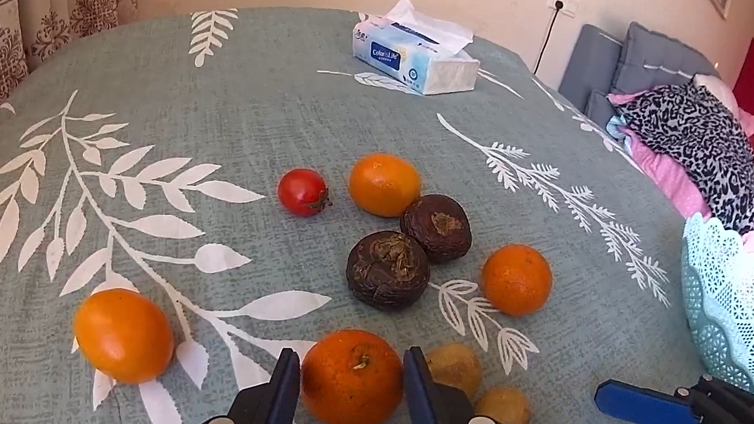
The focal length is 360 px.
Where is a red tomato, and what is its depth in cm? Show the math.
Position in the image: (302, 193)
Opposite edges: (291, 170), (314, 214)
Span in the image = sqrt((314 - 291)^2 + (214 - 170)^2) = 50 px
Actual span: about 2.8 cm
Distance = focal length * actual span / span in the image = 360 * 2.8 / 50 = 20.2 cm
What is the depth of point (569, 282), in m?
0.208
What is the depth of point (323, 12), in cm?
43.1
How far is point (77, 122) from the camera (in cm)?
23.1
